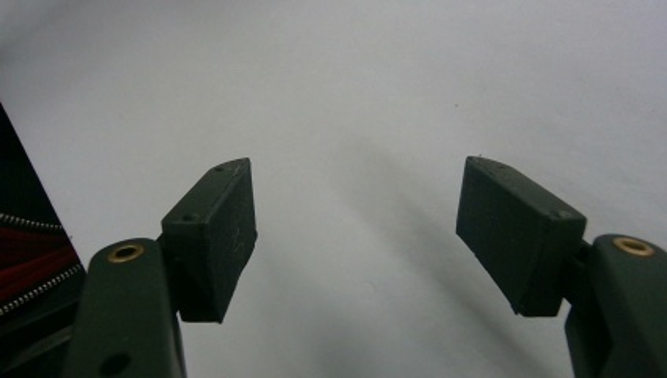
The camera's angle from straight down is 28°.
